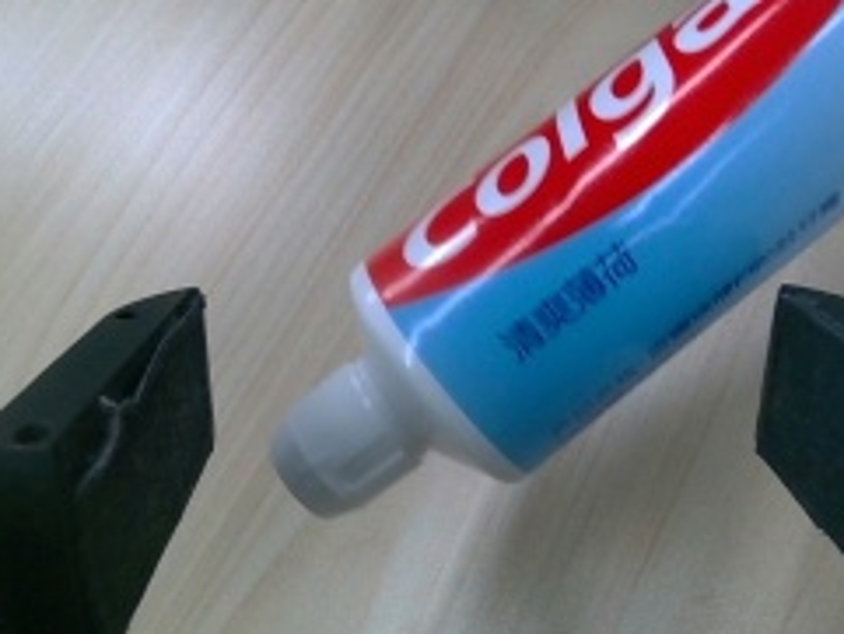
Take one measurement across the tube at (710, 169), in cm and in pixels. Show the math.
Real size ≈ 3.2 cm
Edges: (624, 60), (783, 260)
Size in pixels = √((783 - 624)² + (260 - 60)²) = 256 px
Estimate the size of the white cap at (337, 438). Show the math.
Real size ≈ 1.6 cm
Edges: (305, 397), (378, 491)
Size in pixels = √((378 - 305)² + (491 - 397)²) = 119 px
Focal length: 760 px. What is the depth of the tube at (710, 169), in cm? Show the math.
Distance = focal length · real size / size in pixels = 760 · 3.2 / 256 = 9.5 cm
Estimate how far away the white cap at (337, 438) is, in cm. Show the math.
Distance = focal length · real size / size in pixels = 760 · 1.6 / 119 = 10.2 cm
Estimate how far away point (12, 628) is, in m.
0.068
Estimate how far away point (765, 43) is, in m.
0.091
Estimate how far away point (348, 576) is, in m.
0.167
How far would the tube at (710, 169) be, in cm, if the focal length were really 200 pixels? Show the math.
Distance = focal length · real size / size in pixels = 200 · 3.2 / 256 = 2.5 cm
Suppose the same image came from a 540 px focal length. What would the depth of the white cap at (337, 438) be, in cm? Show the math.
Distance = focal length · real size / size in pixels = 540 · 1.6 / 119 = 7.3 cm
